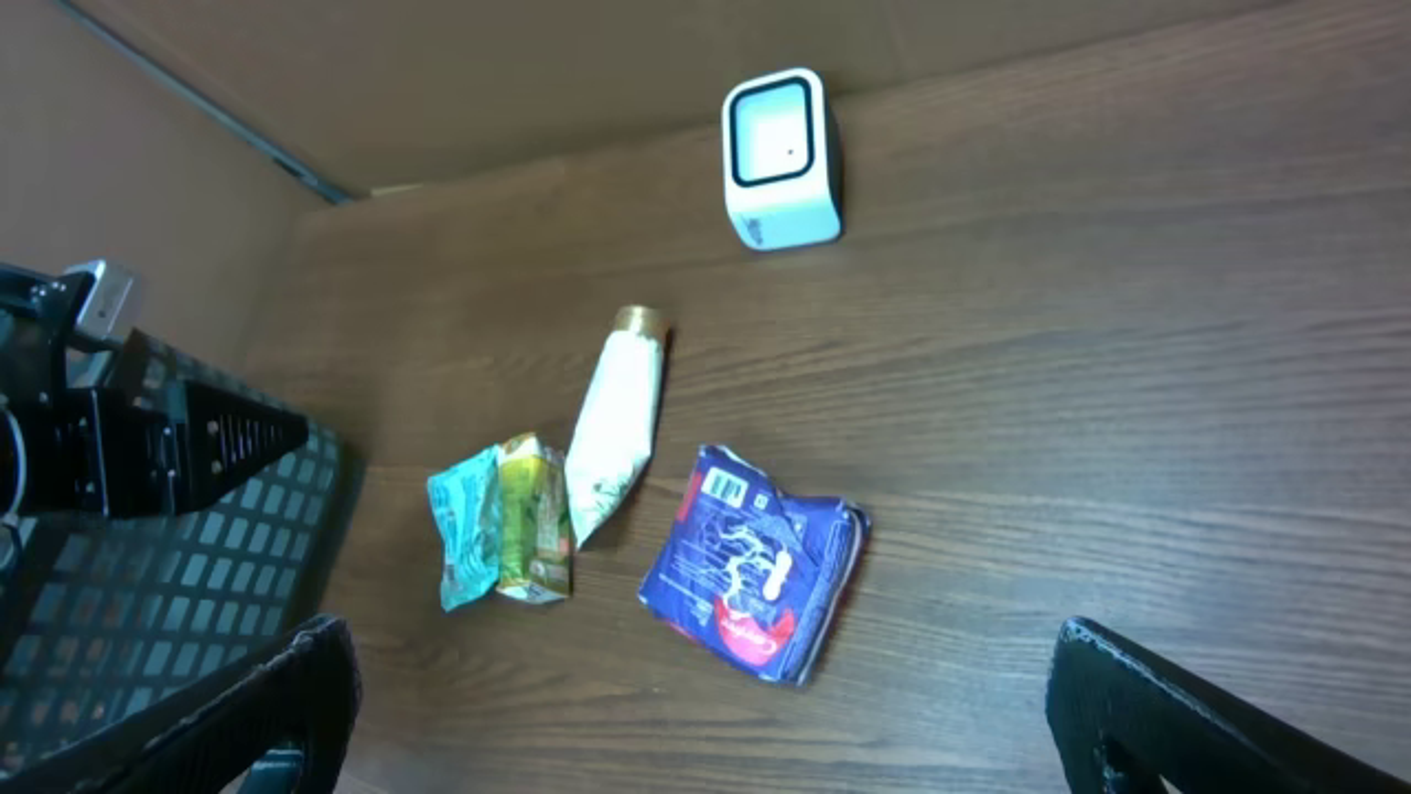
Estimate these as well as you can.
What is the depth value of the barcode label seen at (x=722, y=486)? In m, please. Depth: 0.502 m.
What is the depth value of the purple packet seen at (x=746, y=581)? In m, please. Depth: 0.464 m.
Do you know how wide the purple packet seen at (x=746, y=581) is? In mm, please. I'd say 122 mm.
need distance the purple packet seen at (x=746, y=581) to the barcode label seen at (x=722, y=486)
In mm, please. The distance is about 70 mm.
